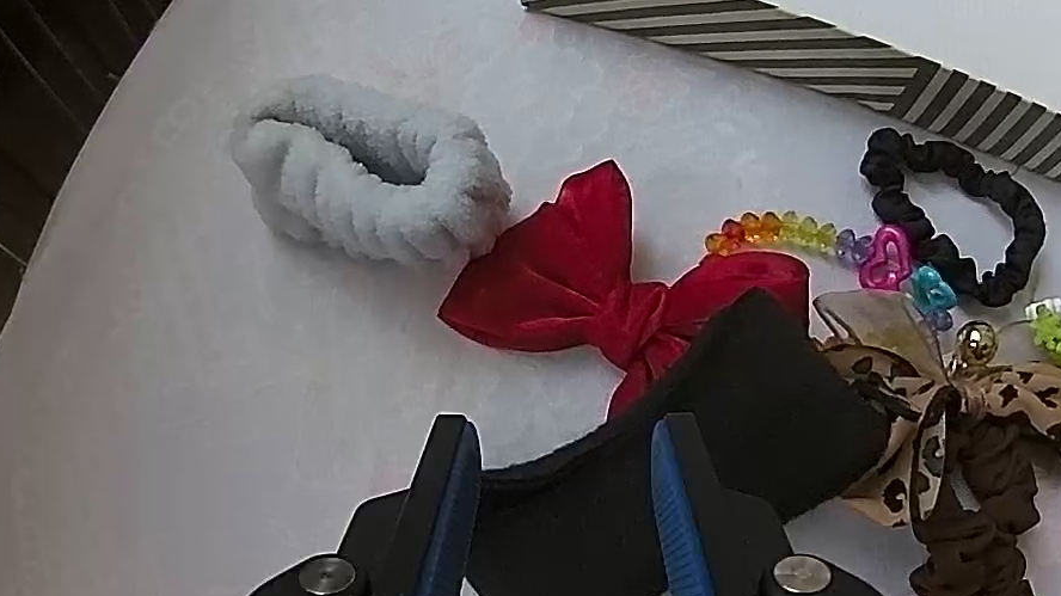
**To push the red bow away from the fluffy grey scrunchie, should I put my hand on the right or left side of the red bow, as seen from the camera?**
left

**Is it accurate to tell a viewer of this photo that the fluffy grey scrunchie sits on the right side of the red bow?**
no

